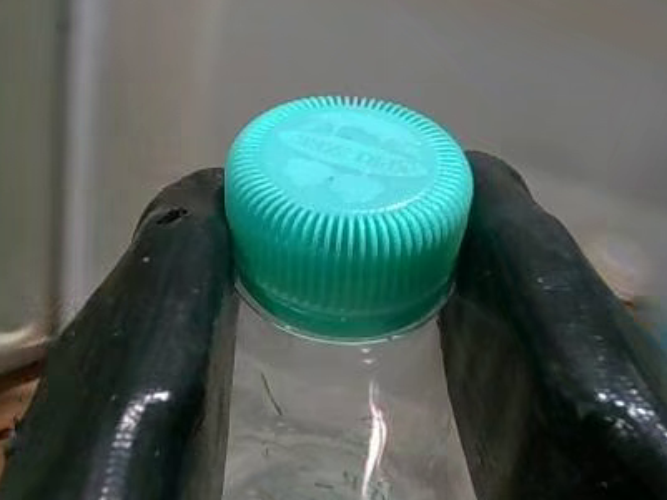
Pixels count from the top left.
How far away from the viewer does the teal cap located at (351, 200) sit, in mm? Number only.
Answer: 77
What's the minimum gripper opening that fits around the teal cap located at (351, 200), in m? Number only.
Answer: 0.03
